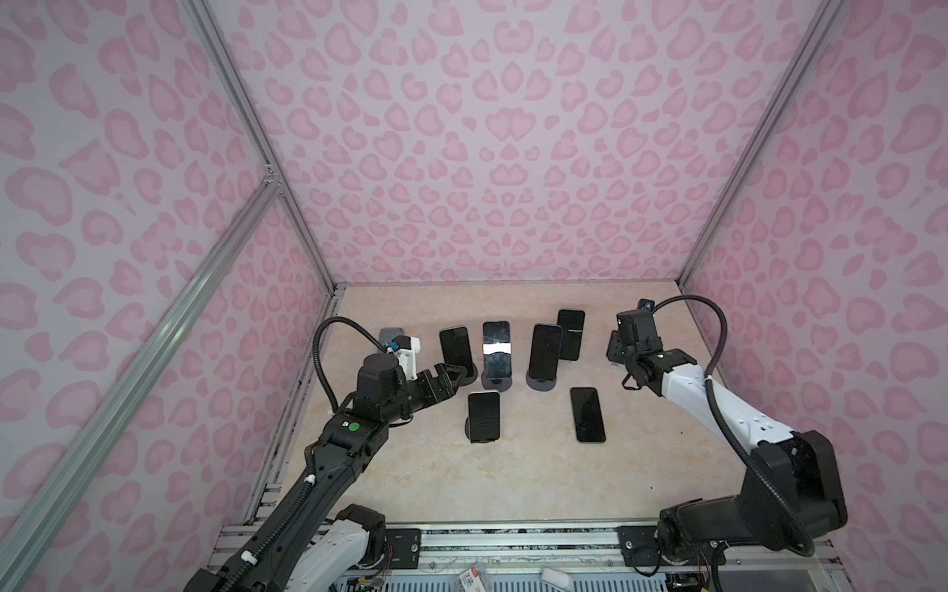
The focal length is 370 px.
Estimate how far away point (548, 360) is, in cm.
92.2
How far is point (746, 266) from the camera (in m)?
0.995
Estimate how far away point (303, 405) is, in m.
0.975
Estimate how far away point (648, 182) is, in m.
1.000
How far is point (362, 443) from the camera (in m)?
0.536
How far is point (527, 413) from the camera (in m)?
0.941
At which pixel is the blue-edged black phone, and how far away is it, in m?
(546, 342), 0.920 m
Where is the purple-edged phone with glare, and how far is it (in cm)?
(497, 347), 94.1 cm
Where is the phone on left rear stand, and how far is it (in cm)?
(456, 344), 91.3 cm
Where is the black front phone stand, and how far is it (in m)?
(471, 441), 0.861 m
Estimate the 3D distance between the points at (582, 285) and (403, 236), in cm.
60.4
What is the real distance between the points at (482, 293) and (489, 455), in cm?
52.1
